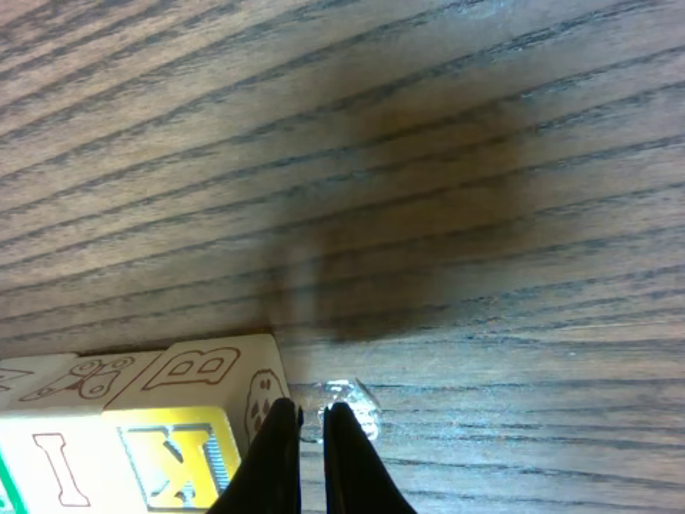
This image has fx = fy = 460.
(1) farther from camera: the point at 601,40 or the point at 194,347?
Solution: point at 194,347
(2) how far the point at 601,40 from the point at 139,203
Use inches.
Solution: 4.1
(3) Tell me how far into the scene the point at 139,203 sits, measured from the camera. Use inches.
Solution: 4.4
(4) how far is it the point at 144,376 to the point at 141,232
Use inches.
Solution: 1.4
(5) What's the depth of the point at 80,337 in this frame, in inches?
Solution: 5.0
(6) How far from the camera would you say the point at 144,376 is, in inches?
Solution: 4.2
